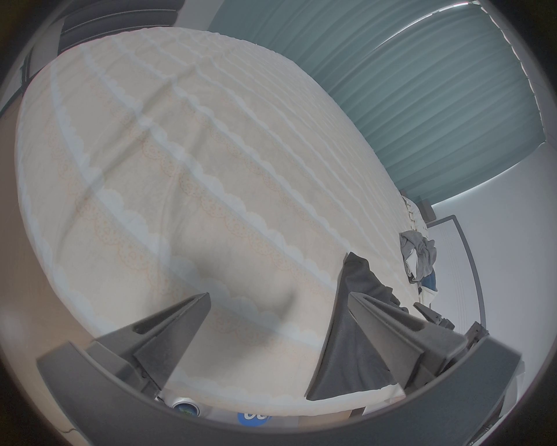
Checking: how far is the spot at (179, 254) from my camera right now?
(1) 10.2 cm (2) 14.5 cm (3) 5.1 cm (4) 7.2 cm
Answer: (1)
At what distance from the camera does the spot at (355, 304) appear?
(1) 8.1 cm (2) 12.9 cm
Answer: (1)
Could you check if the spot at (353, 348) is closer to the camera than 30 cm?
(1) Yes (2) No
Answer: (1)
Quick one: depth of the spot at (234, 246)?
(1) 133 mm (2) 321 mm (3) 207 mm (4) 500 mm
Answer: (1)
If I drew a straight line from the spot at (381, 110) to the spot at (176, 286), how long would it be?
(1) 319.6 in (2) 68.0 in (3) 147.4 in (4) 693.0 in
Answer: (2)
